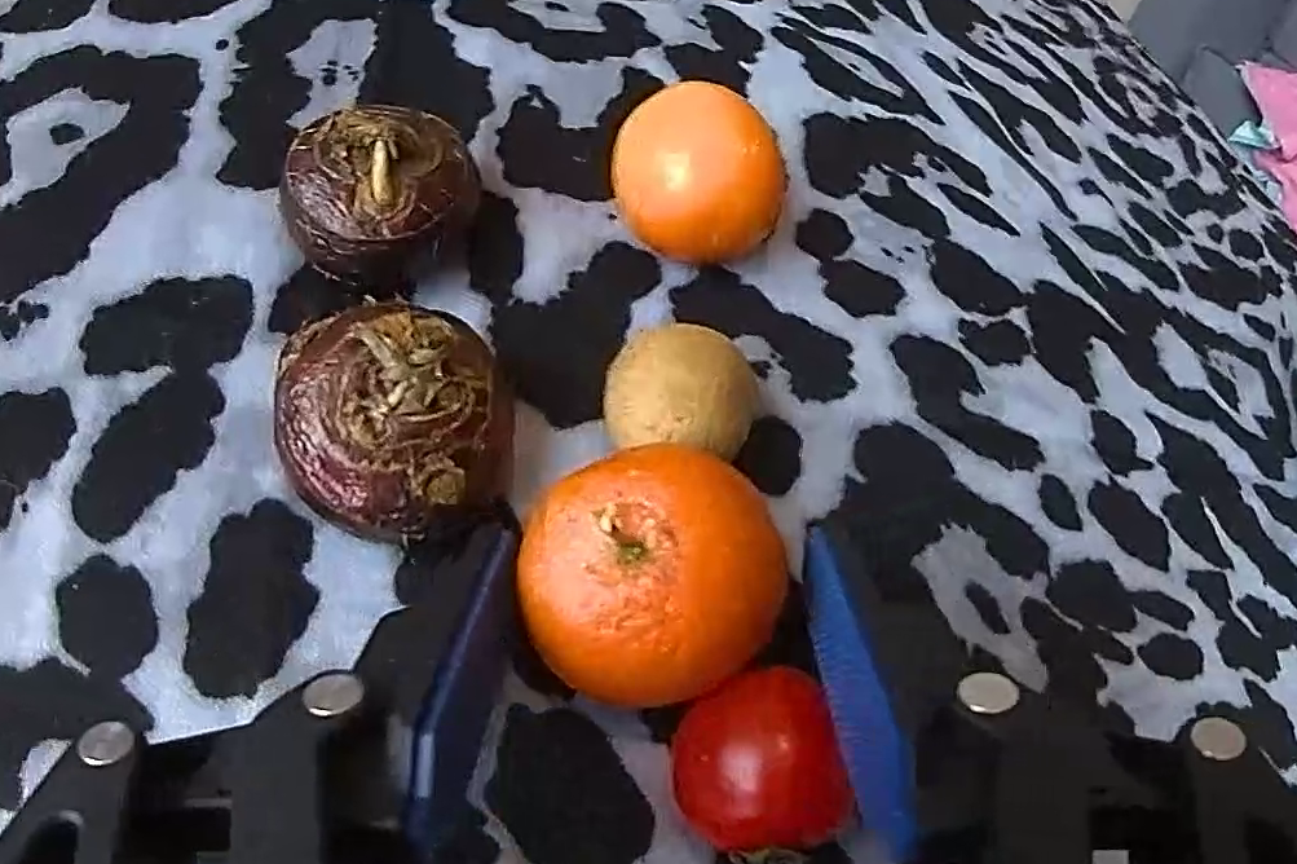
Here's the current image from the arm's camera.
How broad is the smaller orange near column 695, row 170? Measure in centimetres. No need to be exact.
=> About 4 cm
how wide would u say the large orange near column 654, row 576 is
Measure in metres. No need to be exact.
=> About 0.04 m
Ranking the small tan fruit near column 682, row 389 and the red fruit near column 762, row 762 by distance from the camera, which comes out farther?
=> The small tan fruit
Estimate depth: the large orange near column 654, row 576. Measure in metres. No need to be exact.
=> About 0.10 m
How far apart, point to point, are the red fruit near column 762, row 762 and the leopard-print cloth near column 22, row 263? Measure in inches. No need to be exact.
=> About 6 in
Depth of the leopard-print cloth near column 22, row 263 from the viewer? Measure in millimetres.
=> About 125 mm
